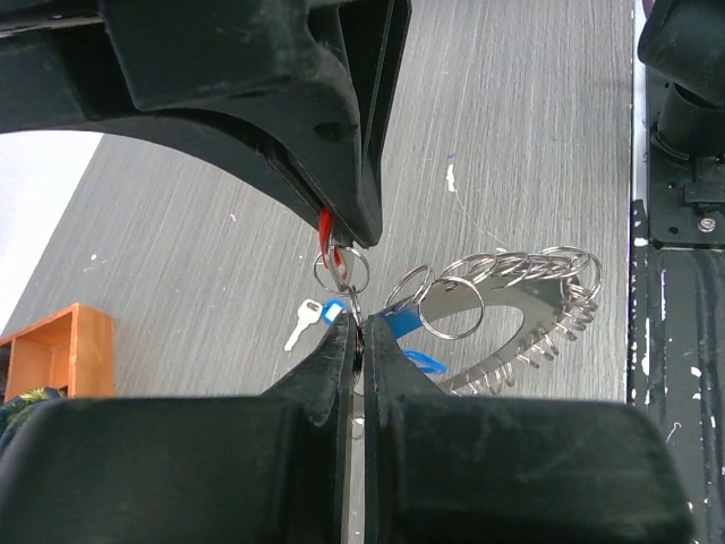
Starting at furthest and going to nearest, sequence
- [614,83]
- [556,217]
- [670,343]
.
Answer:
[614,83], [556,217], [670,343]

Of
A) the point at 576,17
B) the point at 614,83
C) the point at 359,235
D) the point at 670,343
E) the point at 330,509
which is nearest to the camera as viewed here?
the point at 330,509

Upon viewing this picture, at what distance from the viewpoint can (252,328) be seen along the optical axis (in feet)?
1.437

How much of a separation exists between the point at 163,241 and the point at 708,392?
540mm

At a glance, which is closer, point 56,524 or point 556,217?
point 56,524

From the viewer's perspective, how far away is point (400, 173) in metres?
0.450

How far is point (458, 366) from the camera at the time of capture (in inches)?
13.93

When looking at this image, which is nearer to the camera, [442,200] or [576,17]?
[442,200]

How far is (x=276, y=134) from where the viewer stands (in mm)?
85

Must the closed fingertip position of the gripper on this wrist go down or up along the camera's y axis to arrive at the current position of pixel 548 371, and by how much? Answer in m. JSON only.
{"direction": "down", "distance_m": 0.055}

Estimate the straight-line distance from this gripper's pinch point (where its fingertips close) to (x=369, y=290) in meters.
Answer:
0.260

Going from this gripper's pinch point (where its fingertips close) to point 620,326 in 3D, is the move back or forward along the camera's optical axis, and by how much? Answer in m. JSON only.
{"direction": "forward", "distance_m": 0.175}

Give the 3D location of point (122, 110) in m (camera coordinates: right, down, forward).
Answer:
(-0.033, -0.022, 0.060)

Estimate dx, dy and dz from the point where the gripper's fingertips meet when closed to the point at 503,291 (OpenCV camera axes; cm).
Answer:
(5.4, -1.0, 1.4)

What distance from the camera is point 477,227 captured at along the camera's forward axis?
0.397 m

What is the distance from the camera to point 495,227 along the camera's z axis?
0.391 metres

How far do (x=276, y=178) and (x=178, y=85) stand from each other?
0.059 metres

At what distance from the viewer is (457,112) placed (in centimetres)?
45.7

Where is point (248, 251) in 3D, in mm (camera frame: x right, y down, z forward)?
(-123, -25, 480)

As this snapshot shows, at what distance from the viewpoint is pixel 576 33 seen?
445 mm

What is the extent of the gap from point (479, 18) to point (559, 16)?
0.085 meters

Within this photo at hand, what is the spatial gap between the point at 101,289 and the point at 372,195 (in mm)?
512

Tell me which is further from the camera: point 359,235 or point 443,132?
point 443,132

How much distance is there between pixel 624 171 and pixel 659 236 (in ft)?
0.223

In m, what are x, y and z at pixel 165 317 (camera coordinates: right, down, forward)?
(-0.215, 0.048, 0.483)

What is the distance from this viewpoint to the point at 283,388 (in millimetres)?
84

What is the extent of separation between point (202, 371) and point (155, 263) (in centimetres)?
16.3
